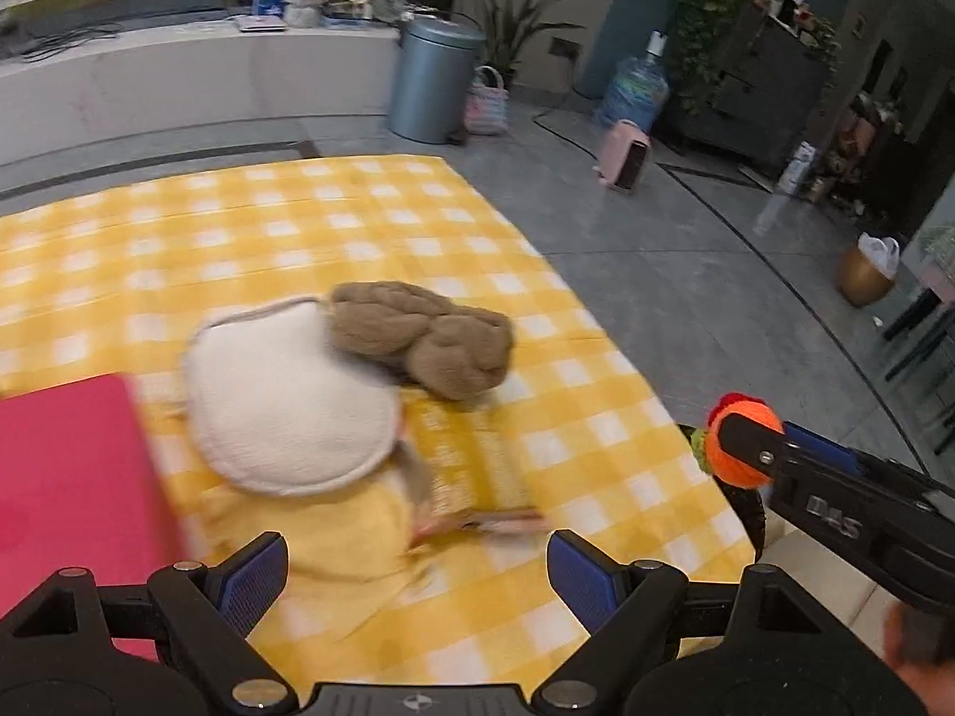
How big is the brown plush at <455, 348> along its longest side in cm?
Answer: Approximately 11.4 cm.
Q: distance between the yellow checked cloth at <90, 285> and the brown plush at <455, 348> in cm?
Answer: Roughly 29.6 cm in a straight line.
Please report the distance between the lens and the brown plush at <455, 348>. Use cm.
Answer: The brown plush at <455, 348> sits about 30.2 cm away.
